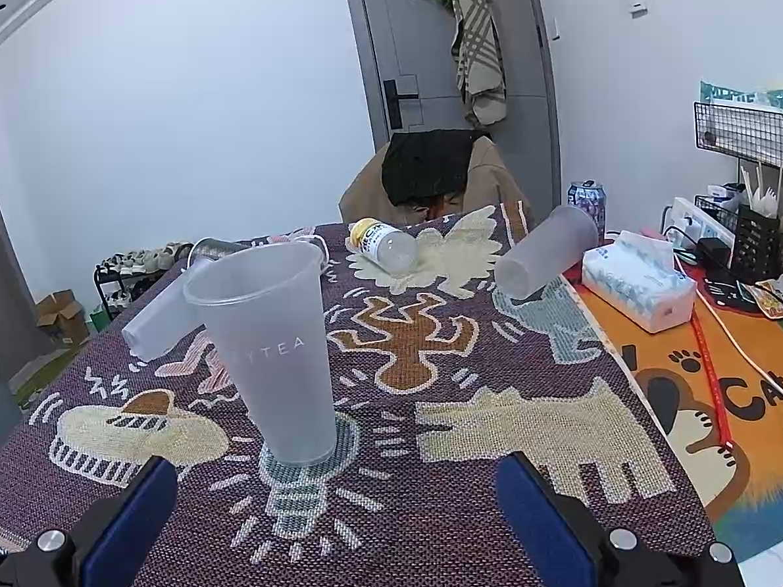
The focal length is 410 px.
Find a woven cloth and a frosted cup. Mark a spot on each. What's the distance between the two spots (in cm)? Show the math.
Woven cloth: pixel (373, 567), depth ~ 21.4 cm
Frosted cup: pixel (260, 306), depth ~ 21.3 cm
Offset in the image plane ~ 16.6 cm
Depth offset = 21.4 - 21.3 = 0.1 cm
Distance = sqrt(offset in the image plane**2 + depth offset**2) = sqrt(16.6**2 + 0.1**2) = 16.6 cm
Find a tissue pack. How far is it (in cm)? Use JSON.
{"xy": [632, 273], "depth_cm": 36.7}
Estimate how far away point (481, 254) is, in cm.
59.3
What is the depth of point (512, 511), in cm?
9.9
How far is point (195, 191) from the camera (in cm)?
194.4
